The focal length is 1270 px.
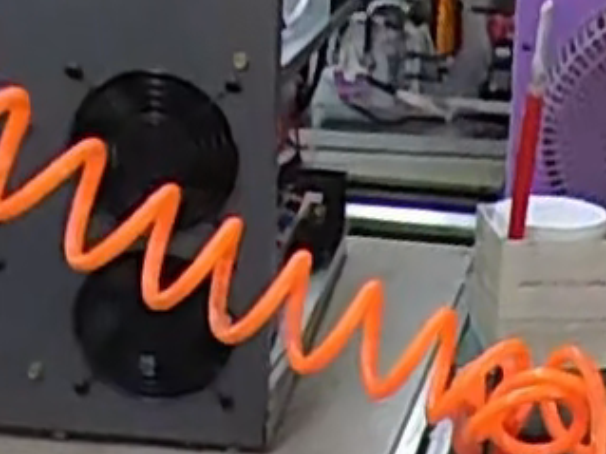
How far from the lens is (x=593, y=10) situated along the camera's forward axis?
3.614 ft

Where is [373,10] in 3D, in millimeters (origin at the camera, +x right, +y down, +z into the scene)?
(86, -261, 1556)

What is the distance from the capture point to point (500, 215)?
1005 millimetres

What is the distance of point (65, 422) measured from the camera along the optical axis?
91.7 centimetres

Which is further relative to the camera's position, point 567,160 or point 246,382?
point 567,160

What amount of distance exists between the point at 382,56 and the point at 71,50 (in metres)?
0.765

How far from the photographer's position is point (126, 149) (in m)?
0.860

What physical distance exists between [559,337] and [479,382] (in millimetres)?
379

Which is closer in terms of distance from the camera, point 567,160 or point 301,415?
point 301,415

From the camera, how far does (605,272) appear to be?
3.237ft

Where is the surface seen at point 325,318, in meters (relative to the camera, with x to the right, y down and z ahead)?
(0.023, 0.090, 1.261)

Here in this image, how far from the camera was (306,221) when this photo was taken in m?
1.220

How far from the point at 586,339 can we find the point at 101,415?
1.262ft

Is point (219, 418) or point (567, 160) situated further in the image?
point (567, 160)

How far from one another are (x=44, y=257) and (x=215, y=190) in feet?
0.432

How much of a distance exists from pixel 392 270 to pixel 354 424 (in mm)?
371

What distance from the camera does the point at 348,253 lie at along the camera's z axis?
1.290 metres

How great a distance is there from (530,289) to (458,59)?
788 millimetres

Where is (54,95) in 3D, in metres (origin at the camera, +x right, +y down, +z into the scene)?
(-0.150, -0.079, 0.812)

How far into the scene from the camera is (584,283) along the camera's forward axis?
3.223 ft

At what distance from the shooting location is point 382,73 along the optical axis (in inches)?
64.00
